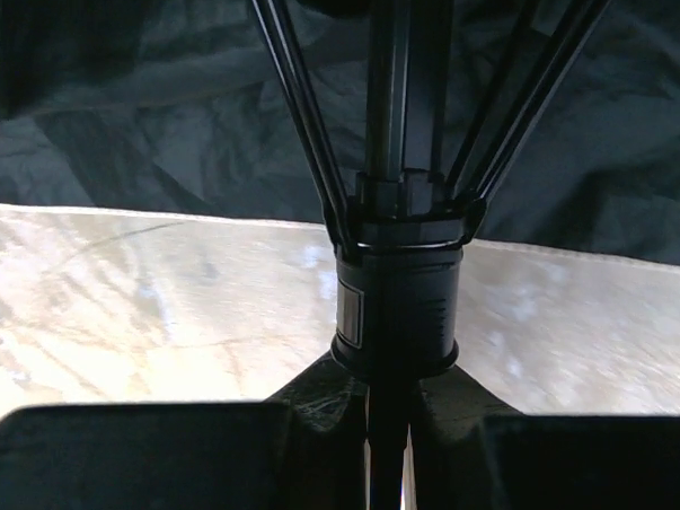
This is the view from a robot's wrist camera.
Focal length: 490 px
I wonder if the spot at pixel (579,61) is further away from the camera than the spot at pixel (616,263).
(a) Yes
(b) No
(b) No
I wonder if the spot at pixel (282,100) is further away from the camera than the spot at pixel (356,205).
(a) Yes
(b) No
(a) Yes
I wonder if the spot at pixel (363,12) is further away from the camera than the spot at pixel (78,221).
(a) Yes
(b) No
(b) No
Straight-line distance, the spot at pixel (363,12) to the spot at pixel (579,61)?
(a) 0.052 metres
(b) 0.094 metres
(a) 0.052 metres
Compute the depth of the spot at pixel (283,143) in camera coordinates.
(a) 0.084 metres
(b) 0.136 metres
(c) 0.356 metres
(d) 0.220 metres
(b) 0.136 metres
